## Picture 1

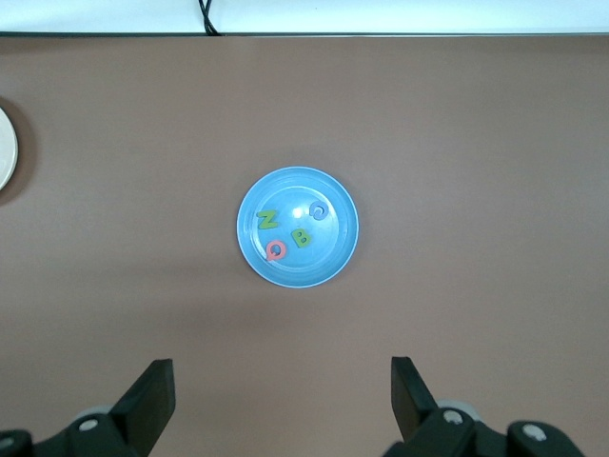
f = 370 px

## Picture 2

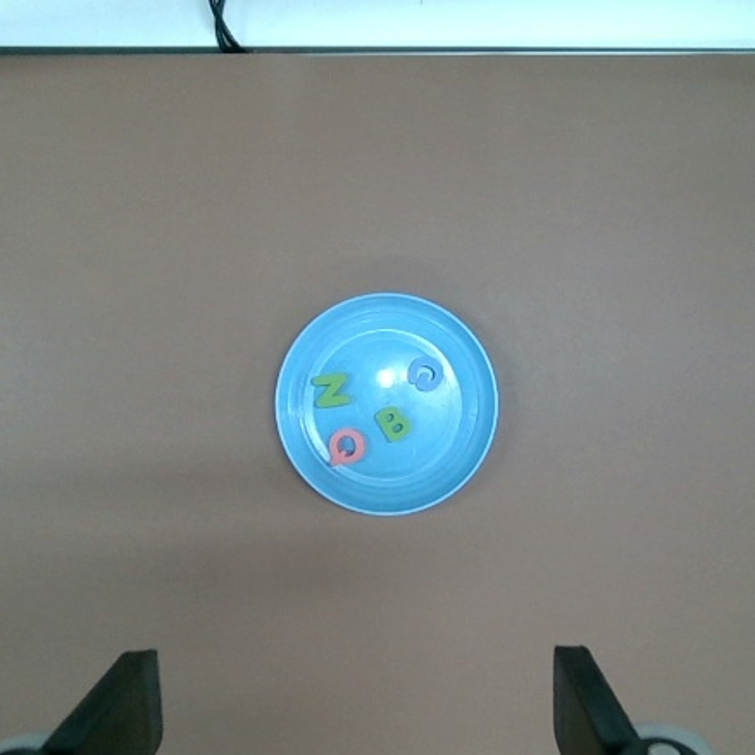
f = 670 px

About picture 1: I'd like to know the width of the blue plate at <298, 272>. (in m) 0.202
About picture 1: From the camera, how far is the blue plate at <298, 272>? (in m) 0.616
